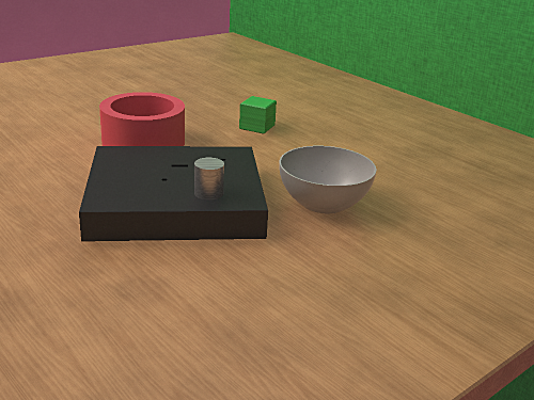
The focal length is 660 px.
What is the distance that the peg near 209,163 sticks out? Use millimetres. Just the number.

32

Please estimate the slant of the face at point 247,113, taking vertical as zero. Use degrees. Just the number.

0

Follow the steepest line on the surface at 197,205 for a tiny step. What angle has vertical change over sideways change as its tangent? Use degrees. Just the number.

1

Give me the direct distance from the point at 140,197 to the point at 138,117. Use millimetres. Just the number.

170

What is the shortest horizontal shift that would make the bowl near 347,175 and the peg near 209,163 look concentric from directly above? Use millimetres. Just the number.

129

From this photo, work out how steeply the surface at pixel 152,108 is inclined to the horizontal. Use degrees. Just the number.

90

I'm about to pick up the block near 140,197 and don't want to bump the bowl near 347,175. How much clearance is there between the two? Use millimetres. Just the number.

21

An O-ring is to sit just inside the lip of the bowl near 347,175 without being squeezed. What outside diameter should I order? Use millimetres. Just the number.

97

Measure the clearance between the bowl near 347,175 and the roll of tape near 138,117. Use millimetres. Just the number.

156

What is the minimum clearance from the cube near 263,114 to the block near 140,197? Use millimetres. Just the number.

118

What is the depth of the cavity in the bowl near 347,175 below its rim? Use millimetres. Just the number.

42

